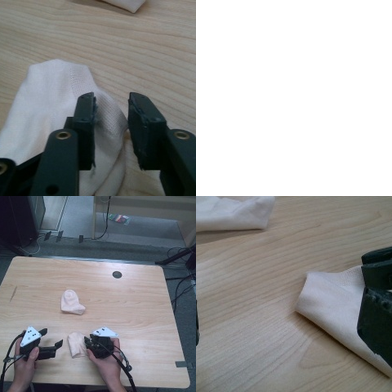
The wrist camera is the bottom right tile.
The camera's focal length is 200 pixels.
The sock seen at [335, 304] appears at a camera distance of sixteen centimetres.
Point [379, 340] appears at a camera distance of nine centimetres.
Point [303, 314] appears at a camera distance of sixteen centimetres.
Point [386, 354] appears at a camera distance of nine centimetres.
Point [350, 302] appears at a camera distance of seventeen centimetres.
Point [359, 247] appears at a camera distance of twenty-six centimetres.
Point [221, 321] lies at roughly fourteen centimetres from the camera.
